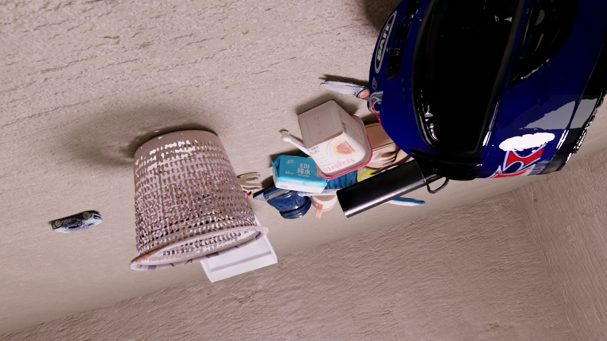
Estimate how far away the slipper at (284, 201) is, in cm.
120.2
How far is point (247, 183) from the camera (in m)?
1.011
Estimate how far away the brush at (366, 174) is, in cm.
105.2
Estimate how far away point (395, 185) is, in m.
0.935
